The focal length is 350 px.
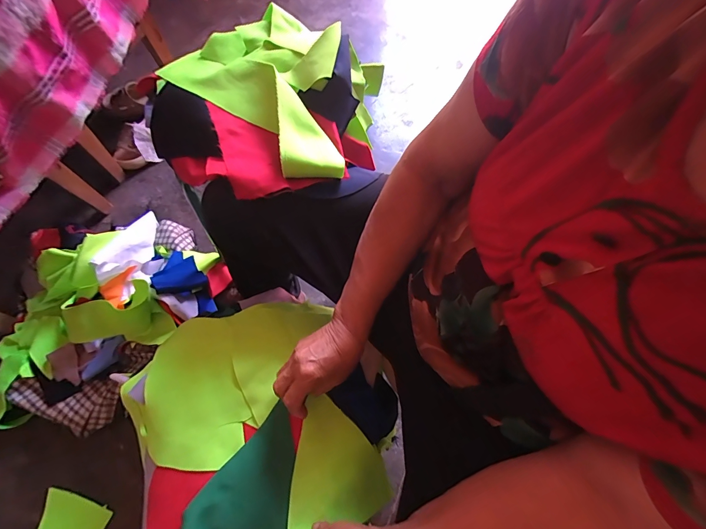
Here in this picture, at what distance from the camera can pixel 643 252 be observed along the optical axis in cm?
19.1

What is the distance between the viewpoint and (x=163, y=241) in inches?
35.44

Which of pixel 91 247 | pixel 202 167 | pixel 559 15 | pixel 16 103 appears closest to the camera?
pixel 559 15

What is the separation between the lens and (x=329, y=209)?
0.45 meters

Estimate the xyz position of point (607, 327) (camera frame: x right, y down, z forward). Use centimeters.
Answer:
(15.6, 3.9, 21.8)

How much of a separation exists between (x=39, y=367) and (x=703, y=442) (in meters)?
1.05

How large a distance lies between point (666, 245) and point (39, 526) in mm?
1064

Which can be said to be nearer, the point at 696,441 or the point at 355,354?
the point at 696,441

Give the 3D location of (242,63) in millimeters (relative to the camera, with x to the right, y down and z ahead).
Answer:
(-161, -292, 515)

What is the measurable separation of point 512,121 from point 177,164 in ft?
1.46

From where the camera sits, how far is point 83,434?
75.3 centimetres

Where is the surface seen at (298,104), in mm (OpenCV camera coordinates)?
(-72, -212, 470)

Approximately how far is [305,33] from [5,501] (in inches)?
42.38

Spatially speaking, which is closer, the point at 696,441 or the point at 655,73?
the point at 655,73

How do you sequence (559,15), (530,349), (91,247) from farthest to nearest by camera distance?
(91,247)
(530,349)
(559,15)

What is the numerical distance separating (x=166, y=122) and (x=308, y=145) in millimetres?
223

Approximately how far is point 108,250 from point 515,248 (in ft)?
2.88

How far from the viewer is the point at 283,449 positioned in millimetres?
456

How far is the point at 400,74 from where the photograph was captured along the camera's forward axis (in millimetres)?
1177

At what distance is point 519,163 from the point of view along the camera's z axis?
0.815 feet

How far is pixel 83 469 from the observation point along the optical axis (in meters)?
0.75

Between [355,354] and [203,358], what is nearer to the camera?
[355,354]

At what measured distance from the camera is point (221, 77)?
1.663ft
